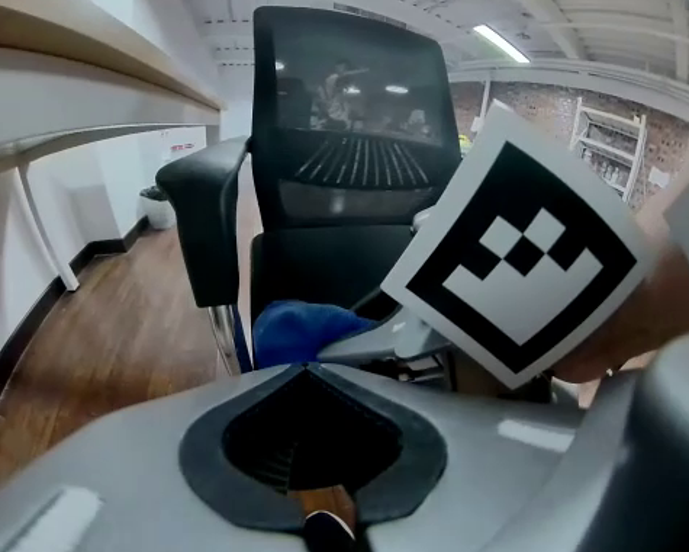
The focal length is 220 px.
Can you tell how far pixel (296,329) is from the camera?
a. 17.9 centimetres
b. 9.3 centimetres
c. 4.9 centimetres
a
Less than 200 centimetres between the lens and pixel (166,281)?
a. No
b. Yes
b
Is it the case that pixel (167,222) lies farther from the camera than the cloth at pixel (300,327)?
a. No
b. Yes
b
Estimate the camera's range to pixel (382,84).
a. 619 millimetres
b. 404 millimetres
b
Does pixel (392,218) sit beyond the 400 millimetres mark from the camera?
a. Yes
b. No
a
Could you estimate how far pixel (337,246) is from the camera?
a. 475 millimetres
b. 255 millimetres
a
